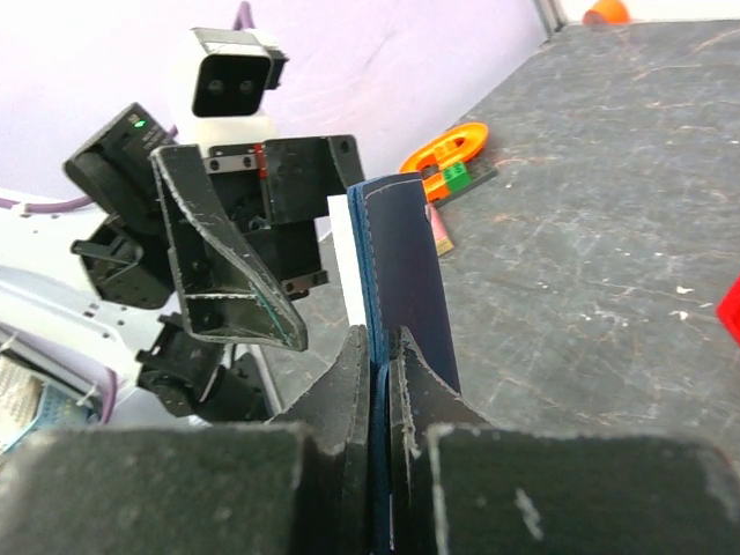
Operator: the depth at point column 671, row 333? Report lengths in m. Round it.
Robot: Point column 671, row 333 sits about 0.37 m away.
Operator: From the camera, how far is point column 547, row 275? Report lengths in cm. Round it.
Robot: Maybe 48 cm.
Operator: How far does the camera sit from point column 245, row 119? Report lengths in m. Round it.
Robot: Somewhere near 0.30 m.
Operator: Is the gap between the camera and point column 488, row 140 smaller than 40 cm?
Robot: no
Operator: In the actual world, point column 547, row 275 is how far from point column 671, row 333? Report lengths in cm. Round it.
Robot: It's about 13 cm.
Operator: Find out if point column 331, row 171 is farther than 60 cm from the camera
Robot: no
